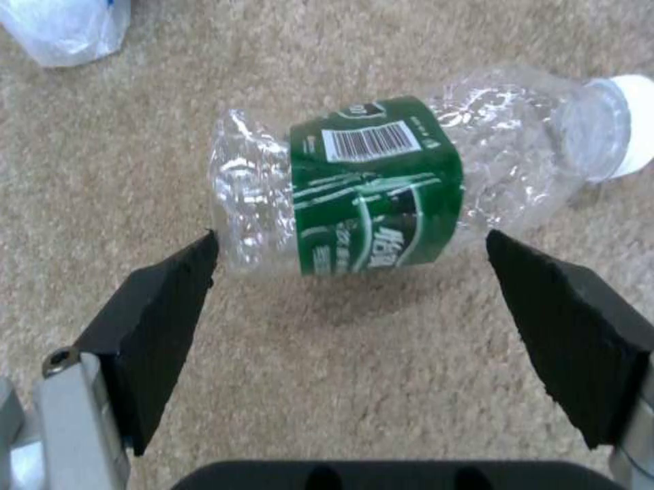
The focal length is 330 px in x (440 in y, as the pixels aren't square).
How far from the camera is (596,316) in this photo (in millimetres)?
78

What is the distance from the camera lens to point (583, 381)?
0.267ft

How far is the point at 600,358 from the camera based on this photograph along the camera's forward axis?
77 millimetres

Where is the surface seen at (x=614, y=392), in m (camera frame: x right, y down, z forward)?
(0.064, 0.025, 0.073)

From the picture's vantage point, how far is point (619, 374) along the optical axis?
0.237 ft

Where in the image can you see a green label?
[381,188]

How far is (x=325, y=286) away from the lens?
0.18 metres

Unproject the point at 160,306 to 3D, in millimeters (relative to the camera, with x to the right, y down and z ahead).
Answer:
(-45, 12, 88)

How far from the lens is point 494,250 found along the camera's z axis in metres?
0.12

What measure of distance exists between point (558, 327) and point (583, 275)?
0.043 feet

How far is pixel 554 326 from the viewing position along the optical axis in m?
0.09

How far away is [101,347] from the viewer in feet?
0.23
